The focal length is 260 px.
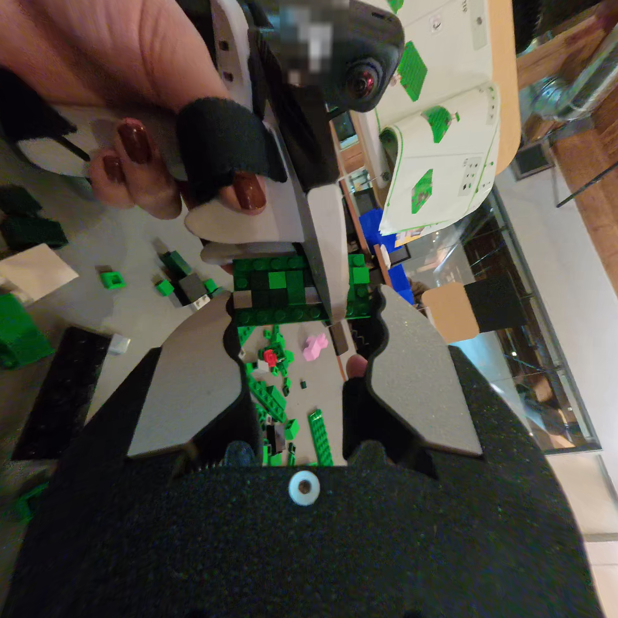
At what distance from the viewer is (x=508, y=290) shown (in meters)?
1.34

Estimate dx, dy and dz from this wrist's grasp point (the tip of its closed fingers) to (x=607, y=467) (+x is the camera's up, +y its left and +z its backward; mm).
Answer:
(-1780, -3338, -2757)

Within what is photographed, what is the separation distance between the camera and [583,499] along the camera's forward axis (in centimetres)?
300.1

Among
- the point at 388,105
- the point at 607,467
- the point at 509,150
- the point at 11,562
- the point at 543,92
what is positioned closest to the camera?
the point at 11,562

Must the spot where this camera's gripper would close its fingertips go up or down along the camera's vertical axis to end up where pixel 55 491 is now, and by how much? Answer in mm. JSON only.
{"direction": "down", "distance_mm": 47}

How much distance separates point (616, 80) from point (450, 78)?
2.90 meters

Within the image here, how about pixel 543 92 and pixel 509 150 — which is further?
pixel 543 92

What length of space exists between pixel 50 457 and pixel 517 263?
4282mm

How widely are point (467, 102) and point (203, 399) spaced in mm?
476

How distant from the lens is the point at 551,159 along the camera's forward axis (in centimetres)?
310.2

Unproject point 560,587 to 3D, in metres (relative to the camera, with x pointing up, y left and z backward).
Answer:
(-0.044, -0.040, -0.041)

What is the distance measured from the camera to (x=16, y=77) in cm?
9.0

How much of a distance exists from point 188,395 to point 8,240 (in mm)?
98

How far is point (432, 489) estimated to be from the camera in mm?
50

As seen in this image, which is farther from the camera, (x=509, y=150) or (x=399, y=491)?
(x=509, y=150)

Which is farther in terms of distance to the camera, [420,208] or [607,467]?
[607,467]

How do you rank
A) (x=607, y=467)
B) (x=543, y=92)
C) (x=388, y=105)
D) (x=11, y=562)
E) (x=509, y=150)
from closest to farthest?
(x=11, y=562) < (x=388, y=105) < (x=509, y=150) < (x=543, y=92) < (x=607, y=467)

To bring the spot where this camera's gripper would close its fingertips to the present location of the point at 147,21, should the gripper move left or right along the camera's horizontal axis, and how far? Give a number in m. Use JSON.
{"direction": "left", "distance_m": 0.048}

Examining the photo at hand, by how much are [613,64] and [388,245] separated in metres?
1.95

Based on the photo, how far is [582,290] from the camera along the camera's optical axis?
3005mm

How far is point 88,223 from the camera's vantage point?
0.13 meters

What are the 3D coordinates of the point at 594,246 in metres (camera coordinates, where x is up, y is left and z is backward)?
(0.716, -3.265, -2.967)

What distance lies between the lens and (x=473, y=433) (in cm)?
6.3

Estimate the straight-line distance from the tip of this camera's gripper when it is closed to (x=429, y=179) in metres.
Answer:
0.34

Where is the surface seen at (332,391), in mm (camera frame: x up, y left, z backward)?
(-124, -35, -387)

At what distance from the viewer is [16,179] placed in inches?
4.25

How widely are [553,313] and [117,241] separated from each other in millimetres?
4239
